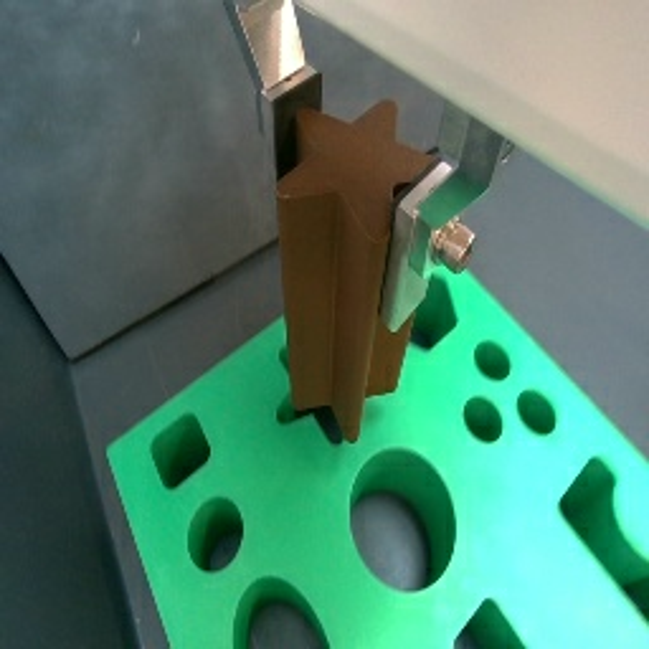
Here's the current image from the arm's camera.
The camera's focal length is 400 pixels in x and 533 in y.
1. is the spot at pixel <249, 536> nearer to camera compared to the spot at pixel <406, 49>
Nope.
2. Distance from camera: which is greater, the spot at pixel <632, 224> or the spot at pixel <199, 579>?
The spot at pixel <632, 224>.
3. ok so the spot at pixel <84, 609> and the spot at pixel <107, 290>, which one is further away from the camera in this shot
The spot at pixel <107, 290>.
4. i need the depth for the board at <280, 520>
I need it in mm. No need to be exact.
193 millimeters.
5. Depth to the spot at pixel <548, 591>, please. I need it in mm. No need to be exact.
180 millimeters.
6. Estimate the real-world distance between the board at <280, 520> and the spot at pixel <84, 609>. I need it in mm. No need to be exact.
100 millimeters.
